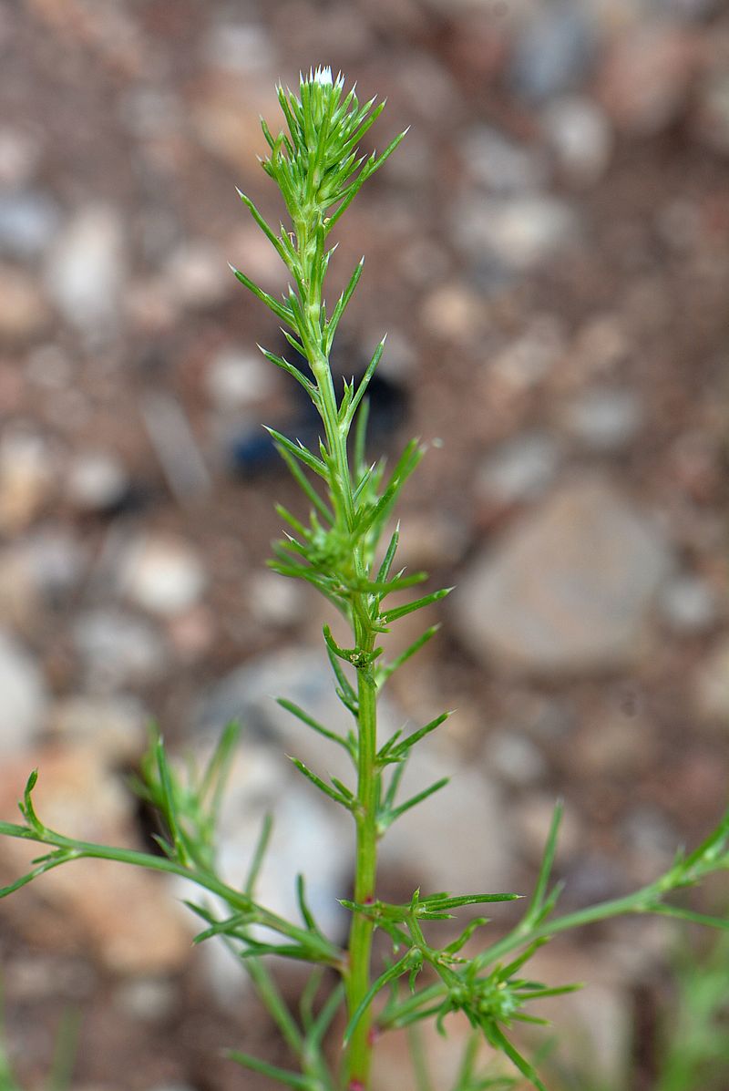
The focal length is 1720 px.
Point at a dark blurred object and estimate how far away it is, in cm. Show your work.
Pixel: (309, 421)
Endpoints: (228, 458), (398, 384)
Apparent span = √((398 - 228)² + (458 - 384)²) = 185 px
Physical span ≈ 4.0 cm
Distance = focal length × physical span / apparent span = 1720 × 4.0 / 185 = 37.2 cm
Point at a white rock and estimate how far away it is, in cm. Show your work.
Pixel: (565, 586)
Endpoints: (469, 647), (655, 527)
Apparent span = √((655 - 469)² + (647 - 527)²) = 221 px
Physical span ≈ 4.5 cm
Distance = focal length × physical span / apparent span = 1720 × 4.5 / 221 = 35.0 cm
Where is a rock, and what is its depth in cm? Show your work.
Pixel: (285, 853)
Endpoints: (226, 1006), (282, 755)
Apparent span = √((282 - 226)² + (1006 - 755)²) = 257 px
Physical span ≈ 4.4 cm
Distance = focal length × physical span / apparent span = 1720 × 4.4 / 257 = 29.4 cm
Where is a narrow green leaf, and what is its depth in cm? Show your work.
Pixel: (546, 865)
Endpoints: (533, 921), (561, 799)
Apparent span = √((561 - 533)² + (921 - 799)²) = 125 px
Physical span ≈ 1.5 cm
Distance = focal length × physical span / apparent span = 1720 × 1.5 / 125 = 20.6 cm
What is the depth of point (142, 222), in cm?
40.2
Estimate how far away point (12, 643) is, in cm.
32.7
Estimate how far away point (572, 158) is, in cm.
43.6
